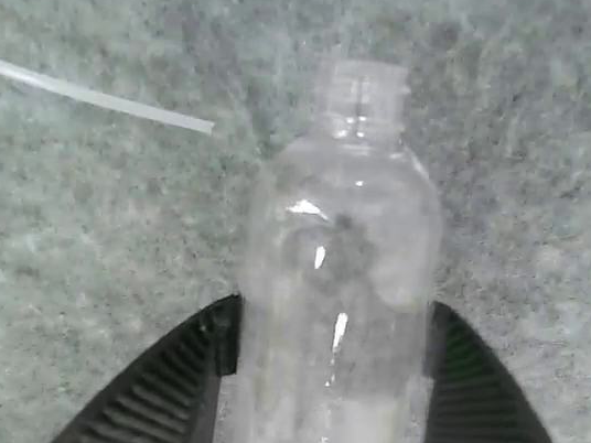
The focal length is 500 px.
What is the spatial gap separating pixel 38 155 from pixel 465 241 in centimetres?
12.6

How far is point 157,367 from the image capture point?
0.098m

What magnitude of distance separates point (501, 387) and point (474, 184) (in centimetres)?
6.9

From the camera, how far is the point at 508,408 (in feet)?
0.298

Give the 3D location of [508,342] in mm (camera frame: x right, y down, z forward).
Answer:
(70, 40, 167)

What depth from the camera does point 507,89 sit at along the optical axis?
14.1 centimetres

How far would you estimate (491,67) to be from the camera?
5.46 inches

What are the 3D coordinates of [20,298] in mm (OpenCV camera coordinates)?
(-81, 23, 146)

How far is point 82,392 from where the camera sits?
0.158m

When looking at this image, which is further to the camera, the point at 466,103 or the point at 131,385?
the point at 466,103

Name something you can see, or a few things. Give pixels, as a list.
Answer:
- uncapped bottle [337, 234]

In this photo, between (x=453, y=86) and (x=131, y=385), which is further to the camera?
(x=453, y=86)

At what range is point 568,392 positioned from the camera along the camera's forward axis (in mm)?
176

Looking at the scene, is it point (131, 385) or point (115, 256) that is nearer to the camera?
point (131, 385)

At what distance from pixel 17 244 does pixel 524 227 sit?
0.150 m

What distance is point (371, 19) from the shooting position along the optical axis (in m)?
0.132

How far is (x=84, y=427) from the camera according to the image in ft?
0.266

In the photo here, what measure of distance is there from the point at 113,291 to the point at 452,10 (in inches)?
4.84
